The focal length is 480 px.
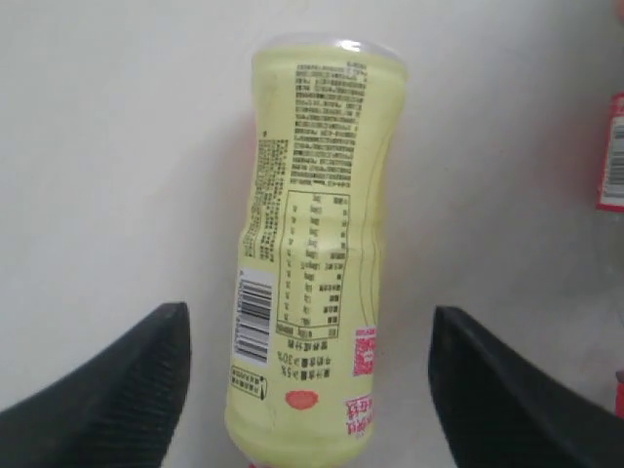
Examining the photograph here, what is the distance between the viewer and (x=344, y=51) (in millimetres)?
170

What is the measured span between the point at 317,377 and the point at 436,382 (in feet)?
0.241

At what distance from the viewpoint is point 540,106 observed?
21.7 cm

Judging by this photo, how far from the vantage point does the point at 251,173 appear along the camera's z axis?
241mm

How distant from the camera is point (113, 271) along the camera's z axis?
25.6 centimetres

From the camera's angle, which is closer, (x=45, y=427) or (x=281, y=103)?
(x=45, y=427)

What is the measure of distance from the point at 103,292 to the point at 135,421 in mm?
189

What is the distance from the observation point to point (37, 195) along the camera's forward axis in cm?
26.2

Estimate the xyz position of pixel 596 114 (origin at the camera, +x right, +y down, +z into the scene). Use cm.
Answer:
(12.5, -4.3, 21.3)

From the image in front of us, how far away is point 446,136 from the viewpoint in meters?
0.224

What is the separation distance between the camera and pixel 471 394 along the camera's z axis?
94mm

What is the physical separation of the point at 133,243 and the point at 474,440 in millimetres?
205

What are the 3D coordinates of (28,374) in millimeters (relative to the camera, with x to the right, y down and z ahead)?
(-156, 90, 268)

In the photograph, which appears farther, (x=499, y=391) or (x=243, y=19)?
(x=243, y=19)

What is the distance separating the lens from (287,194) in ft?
0.590

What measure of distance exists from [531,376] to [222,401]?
0.197 m

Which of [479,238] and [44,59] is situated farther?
[44,59]
